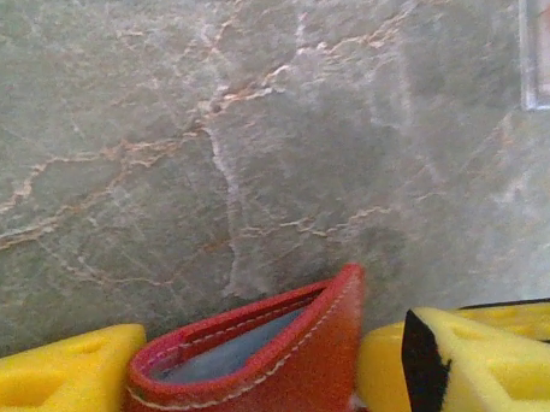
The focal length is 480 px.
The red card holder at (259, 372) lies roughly 1.1 cm from the fingertips.
